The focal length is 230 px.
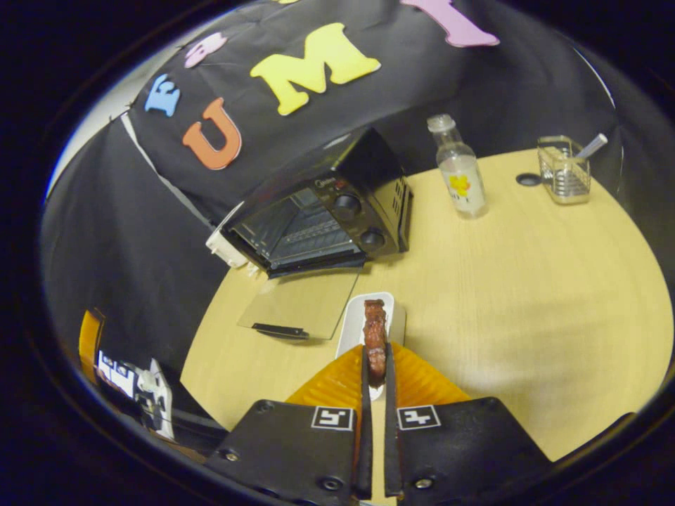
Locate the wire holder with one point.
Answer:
(562, 171)

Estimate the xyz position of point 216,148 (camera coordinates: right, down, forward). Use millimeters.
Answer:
(-479, -444, 682)

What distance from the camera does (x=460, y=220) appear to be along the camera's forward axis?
35.0 centimetres

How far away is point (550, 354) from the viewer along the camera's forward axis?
0.13 m

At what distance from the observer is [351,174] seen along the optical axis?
0.27 meters

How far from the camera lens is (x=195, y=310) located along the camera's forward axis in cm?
105.7

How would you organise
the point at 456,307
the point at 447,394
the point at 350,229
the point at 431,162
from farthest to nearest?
the point at 431,162 > the point at 350,229 > the point at 456,307 > the point at 447,394

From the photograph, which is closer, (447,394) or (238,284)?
(447,394)

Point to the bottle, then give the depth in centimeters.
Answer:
[459,169], 26.9 centimeters

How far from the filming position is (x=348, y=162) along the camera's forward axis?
278 mm

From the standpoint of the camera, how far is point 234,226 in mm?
452

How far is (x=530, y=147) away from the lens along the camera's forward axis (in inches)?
15.28

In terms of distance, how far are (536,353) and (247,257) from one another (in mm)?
566

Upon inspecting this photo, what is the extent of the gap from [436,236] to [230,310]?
64.9cm

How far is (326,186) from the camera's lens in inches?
11.08

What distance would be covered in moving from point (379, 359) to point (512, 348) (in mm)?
178

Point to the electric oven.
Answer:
(322, 211)

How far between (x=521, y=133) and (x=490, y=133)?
0.10 metres

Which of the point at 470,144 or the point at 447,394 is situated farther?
the point at 470,144

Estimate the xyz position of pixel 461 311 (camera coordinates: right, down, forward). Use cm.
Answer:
(15.2, 8.4, 24.1)
